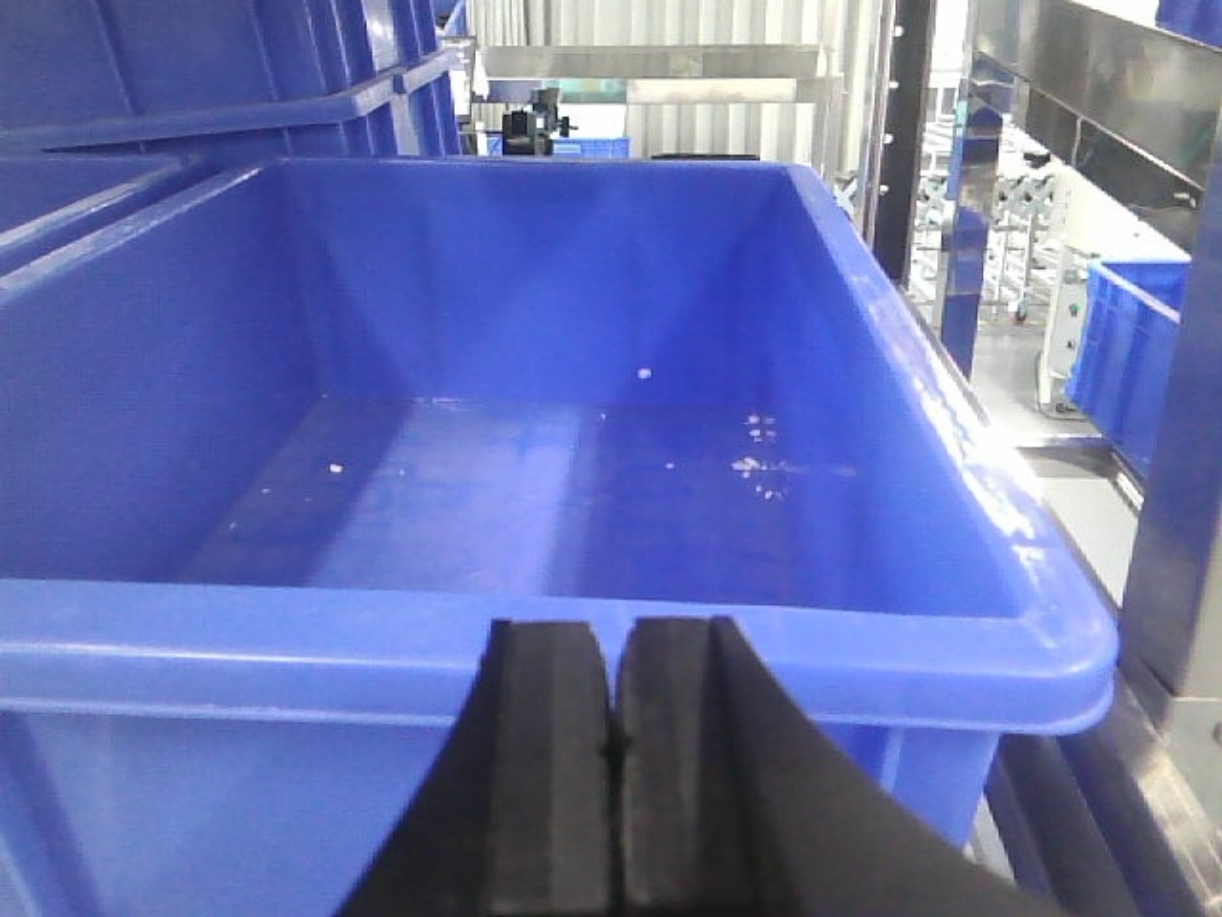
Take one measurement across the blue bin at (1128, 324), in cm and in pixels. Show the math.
Physical span ≈ 19.7 cm
Endpoints: (1107, 436), (1141, 262)
Span in the image = √((1141 - 1107)² + (436 - 262)²) = 177 px
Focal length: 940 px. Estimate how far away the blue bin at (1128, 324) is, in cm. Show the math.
Distance from the camera = focal length × physical span / span in the image = 940 × 19.7 / 177 = 104.6 cm
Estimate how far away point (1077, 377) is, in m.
1.07
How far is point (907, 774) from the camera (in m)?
0.20
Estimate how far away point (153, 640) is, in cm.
18.5
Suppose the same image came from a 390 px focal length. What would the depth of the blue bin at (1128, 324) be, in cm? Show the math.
Distance from the camera = focal length × physical span / span in the image = 390 × 19.7 / 177 = 43.4 cm
